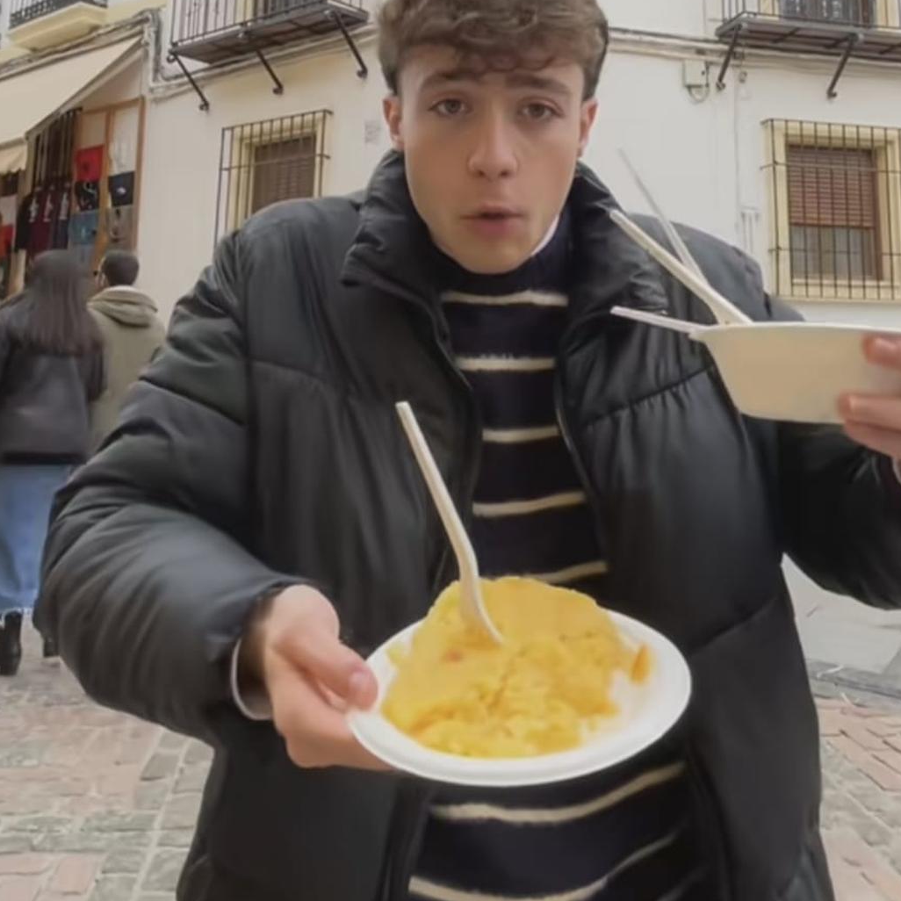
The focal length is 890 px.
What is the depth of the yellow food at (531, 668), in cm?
63.5
